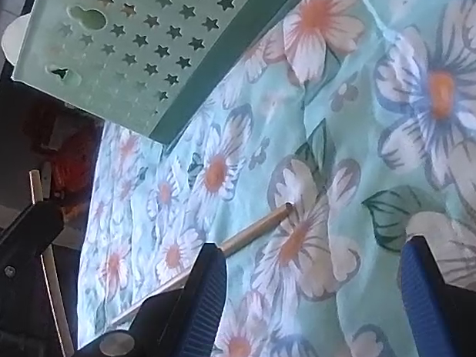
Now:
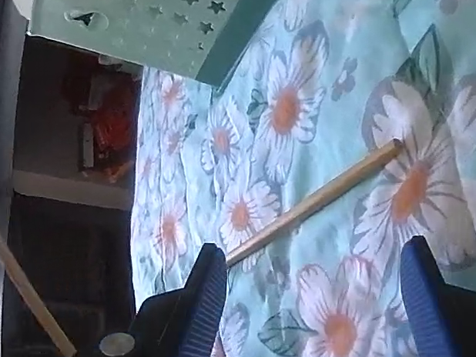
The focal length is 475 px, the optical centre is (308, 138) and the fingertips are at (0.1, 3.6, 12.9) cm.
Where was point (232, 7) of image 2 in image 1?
[184, 81]
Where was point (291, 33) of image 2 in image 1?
[226, 111]
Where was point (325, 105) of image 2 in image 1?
[243, 172]
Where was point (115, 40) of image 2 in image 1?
[85, 95]
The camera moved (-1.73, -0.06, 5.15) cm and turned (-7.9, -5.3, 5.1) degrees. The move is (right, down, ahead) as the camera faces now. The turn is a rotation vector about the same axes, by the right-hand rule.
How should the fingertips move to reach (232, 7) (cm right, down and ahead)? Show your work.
Same point in image 1: (184, 81)
Lens distortion: too large to triangulate
Depth: about 26.5 cm
Right of the camera: about -4.4 cm
Down from the camera: about -7.6 cm
From the fingertips = (right, down, depth) - fingertips = (-4.4, -7.6, 26.5) - (0.1, 3.6, 12.9) = (-4.5, -11.2, 13.6) cm
Between the fingers? no
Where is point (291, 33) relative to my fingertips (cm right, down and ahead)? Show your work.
Same point in image 1: (226, 111)
Lens distortion: too large to triangulate
Depth: about 22.1 cm
Right of the camera = (x - centre x) * depth / focal length = (291 - 308) * 22.1 / 475 = -0.8 cm
Down from the camera = (y - centre y) * depth / focal length = (33 - 138) * 22.1 / 475 = -4.9 cm
From the fingertips = (right, down, depth) - fingertips = (-0.8, -4.9, 22.1) - (0.1, 3.6, 12.9) = (-0.9, -8.5, 9.2) cm
Between the fingers? no
